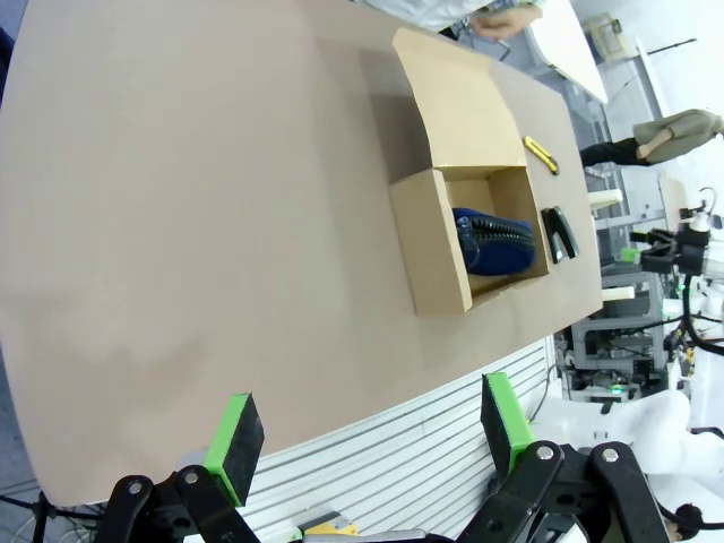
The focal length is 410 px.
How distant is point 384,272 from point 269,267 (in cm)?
15.9

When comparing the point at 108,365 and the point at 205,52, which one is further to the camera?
the point at 205,52

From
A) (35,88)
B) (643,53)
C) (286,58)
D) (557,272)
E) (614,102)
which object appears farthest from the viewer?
(614,102)

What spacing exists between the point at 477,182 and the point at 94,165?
57.3 centimetres

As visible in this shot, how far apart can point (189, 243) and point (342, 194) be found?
0.199 m

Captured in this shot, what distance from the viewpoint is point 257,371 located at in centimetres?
41.1

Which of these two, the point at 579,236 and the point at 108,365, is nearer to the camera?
the point at 108,365

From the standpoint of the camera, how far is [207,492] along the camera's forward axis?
87mm

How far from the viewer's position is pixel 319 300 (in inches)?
18.30

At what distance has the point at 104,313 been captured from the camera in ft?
1.064

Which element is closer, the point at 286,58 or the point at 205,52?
the point at 205,52

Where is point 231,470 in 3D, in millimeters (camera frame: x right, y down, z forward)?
(-37, 55, 104)

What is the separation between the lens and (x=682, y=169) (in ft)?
9.874

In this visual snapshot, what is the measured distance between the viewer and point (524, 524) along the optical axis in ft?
0.235

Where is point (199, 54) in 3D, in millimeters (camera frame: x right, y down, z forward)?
(-183, -253, 394)

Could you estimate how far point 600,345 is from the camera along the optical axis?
102.27 inches

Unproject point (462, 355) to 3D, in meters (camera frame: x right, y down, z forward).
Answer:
(0.153, 0.119, 0.603)

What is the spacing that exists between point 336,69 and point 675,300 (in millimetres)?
2531

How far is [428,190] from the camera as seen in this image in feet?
1.620

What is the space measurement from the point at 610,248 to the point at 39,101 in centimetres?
344.0

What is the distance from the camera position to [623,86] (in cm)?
315.1

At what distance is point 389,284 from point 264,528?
40.7 centimetres

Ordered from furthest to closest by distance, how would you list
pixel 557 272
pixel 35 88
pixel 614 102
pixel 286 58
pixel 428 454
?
pixel 614 102 > pixel 557 272 > pixel 428 454 > pixel 286 58 > pixel 35 88
